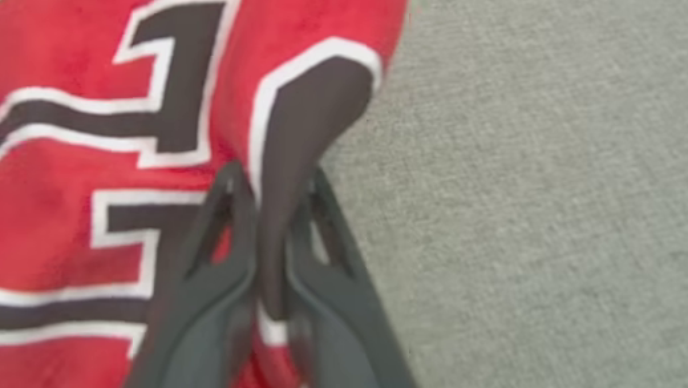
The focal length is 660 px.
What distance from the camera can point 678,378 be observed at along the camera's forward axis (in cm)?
16.4

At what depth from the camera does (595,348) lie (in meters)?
0.163

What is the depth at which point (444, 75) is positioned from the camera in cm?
19.5

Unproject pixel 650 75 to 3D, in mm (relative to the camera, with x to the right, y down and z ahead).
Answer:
(96, -38, 211)

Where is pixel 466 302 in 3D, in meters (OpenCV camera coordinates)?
(0.029, 0.026, 0.163)

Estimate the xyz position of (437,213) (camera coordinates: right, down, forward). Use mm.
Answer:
(24, 5, 172)

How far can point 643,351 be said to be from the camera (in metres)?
0.166

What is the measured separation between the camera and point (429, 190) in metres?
0.175

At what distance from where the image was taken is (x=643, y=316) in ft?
0.558

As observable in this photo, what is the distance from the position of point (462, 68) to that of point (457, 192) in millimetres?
43

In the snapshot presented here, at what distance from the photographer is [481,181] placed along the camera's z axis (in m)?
0.179

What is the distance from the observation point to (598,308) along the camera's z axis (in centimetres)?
16.9

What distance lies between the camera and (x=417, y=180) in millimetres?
176

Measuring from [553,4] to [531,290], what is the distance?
0.337ft
